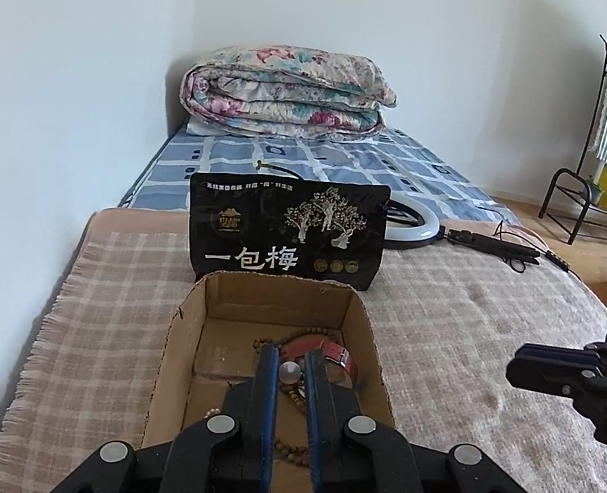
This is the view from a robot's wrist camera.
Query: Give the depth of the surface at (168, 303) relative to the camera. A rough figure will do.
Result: 39 centimetres.
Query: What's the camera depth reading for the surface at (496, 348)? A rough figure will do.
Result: 39 centimetres.
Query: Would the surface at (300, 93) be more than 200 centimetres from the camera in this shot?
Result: No.
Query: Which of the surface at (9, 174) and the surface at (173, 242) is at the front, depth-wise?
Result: The surface at (9, 174).
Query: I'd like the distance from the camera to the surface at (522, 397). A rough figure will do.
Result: 32 centimetres.
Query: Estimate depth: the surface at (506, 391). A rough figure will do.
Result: 33 centimetres.
